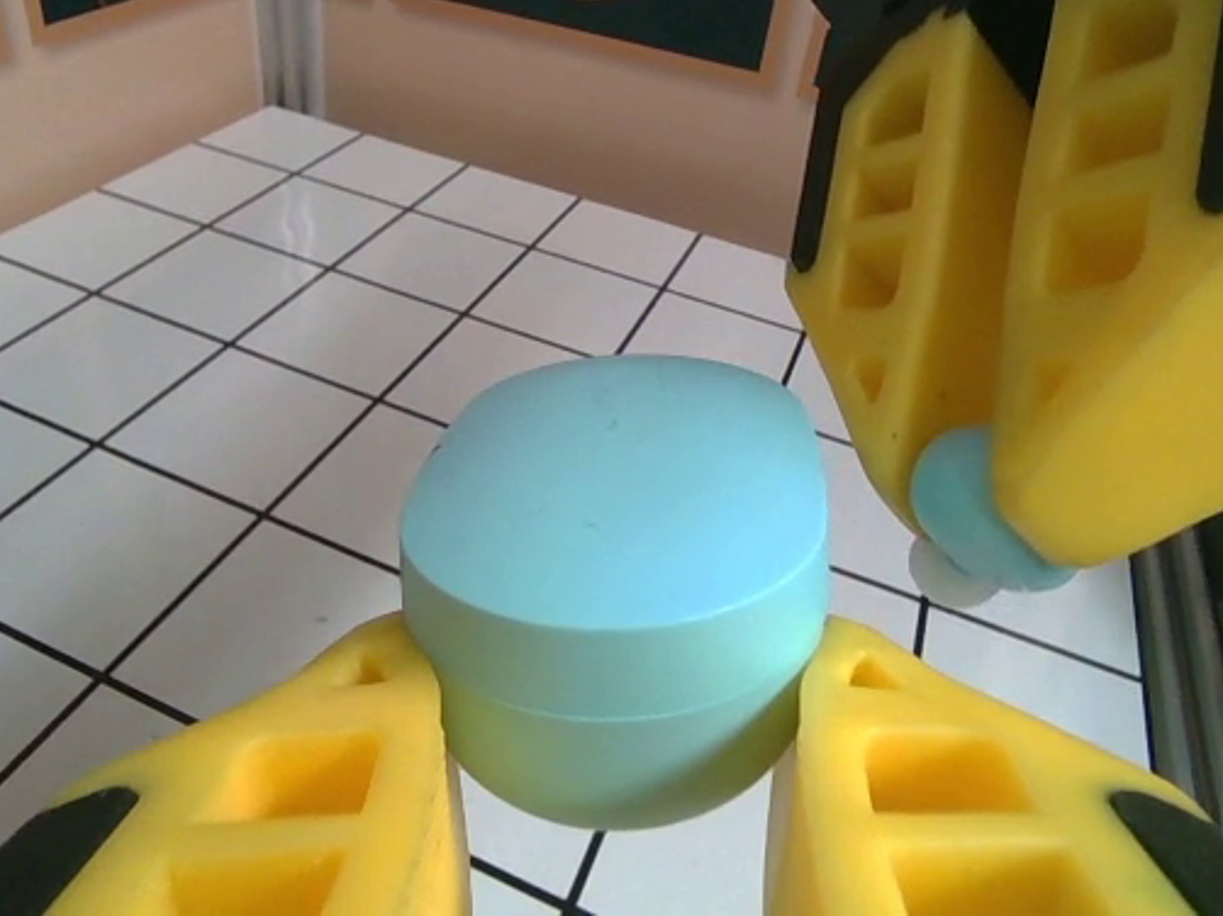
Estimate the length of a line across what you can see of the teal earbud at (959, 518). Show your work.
Physical span: about 1.8 cm
Edges: (921, 452), (1001, 588)
Apparent span = sqrt((1001 - 921)^2 + (588 - 452)^2) = 158 px
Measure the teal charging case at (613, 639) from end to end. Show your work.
Physical span: about 4.4 cm
Edges: (613, 359), (613, 829)
Apparent span = 829 - 359 = 470 px
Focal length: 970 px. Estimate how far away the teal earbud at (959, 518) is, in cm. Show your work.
Distance = focal length * physical span / apparent span = 970 * 1.8 / 158 = 11.1 cm
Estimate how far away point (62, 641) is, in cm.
38.5
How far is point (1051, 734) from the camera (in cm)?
6.9
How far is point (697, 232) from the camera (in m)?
0.737
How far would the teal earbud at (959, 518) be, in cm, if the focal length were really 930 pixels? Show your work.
Distance = focal length * physical span / apparent span = 930 * 1.8 / 158 = 10.6 cm
